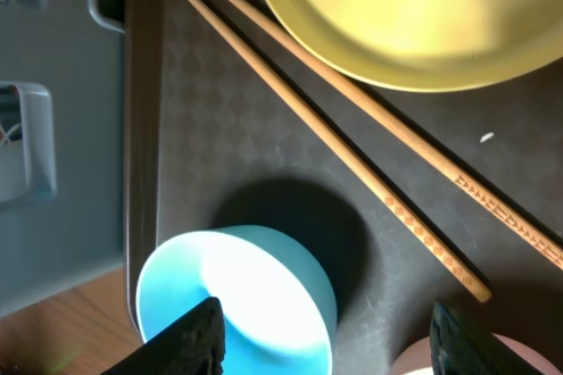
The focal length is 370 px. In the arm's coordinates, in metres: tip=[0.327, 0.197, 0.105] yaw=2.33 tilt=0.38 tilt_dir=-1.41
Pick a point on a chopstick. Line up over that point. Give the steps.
Chopstick: at (345, 152)
Spot straight below the gripper: (389, 217)
Gap right in the picture ≈ -0.024 m
Gap up in the picture ≈ 0.034 m
Picture right, in the arm's axes = (cos(yaw), sin(yaw)) = (cos(2.33), sin(2.33)) = (-0.688, 0.725)
Picture up, in the arm's axes = (-sin(yaw), cos(yaw)) = (-0.725, -0.688)
Move = gap right * picture right + gap up * picture up = -0.024 * (-0.688, 0.725) + 0.034 * (-0.725, -0.688) = (-0.008, -0.041) m
Goal = tip + move = (0.327, 0.197) + (-0.008, -0.041) = (0.319, 0.156) m
Length of the move = sqrt((-0.008)^2 + (-0.041)^2) = 0.042 m
Already lined up (within 0.02 m)? 0.042 >= 0.02, so no
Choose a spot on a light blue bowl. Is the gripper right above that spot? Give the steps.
Light blue bowl: at (243, 265)
Spot straight below the gripper: (389, 217)
Gap right in the picture ≈ -0.090 m
Gap up in the picture ≈ -0.040 m
Picture right, in the arm's axes = (cos(yaw), sin(yaw)) = (cos(2.33), sin(2.33)) = (-0.688, 0.725)
Picture up, in the arm's axes = (-sin(yaw), cos(yaw)) = (-0.725, -0.688)
Move = gap right * picture right + gap up * picture up = -0.090 * (-0.688, 0.725) + (-0.040) * (-0.725, -0.688) = (0.091, -0.038) m
Goal = tip + move = (0.327, 0.197) + (0.091, -0.038) = (0.418, 0.159) m
Length of the move = sqrt(0.091^2 + (-0.038)^2) = 0.099 m
Lined up (within 0.02 m)? 0.099 >= 0.02, so no
